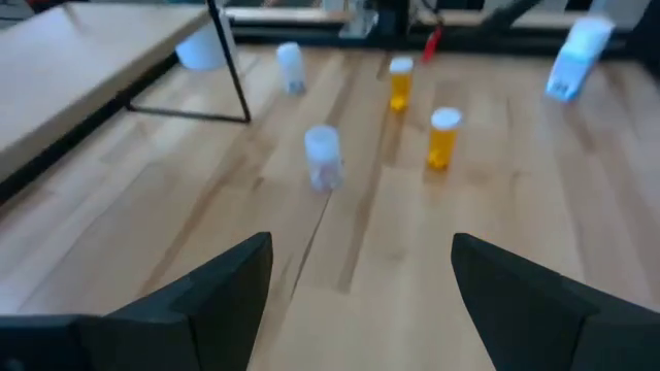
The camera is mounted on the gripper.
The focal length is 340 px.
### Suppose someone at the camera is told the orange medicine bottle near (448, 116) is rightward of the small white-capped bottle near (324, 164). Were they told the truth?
yes

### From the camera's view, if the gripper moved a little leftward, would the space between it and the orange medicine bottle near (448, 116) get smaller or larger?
larger

